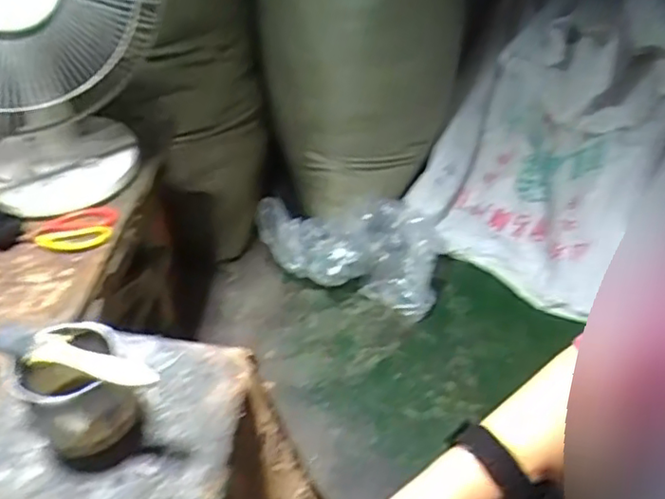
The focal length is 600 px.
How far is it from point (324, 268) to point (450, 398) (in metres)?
0.41

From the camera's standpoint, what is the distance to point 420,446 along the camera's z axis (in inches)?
45.58

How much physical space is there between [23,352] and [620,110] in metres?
1.50

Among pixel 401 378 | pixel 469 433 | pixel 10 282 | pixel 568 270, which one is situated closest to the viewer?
pixel 469 433

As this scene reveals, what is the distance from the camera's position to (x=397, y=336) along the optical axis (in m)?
1.36

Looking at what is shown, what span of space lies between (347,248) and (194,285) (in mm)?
399

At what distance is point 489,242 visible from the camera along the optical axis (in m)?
1.57

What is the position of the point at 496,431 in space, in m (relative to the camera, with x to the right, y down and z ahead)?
(0.104, 0.115, 0.378)

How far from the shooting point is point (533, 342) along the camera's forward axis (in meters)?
1.38

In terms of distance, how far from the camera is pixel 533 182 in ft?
5.07

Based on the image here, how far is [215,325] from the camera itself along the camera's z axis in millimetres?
1456

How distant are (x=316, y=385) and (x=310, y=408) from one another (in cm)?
4.8

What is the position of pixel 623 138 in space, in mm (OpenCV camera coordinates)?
(739, -283, 1502)

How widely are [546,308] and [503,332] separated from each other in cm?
11.9

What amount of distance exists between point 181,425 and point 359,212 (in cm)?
97.2

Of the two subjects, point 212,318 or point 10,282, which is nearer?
point 10,282

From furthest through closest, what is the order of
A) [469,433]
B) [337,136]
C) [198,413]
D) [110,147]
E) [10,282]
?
[337,136]
[110,147]
[10,282]
[198,413]
[469,433]

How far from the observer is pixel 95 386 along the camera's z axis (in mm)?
522

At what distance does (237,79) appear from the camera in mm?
1408

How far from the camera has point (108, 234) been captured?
90.1cm

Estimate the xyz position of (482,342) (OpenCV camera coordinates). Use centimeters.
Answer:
(34.6, 21.6, 137.9)

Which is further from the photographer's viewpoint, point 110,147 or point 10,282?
point 110,147

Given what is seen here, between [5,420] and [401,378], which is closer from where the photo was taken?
[5,420]
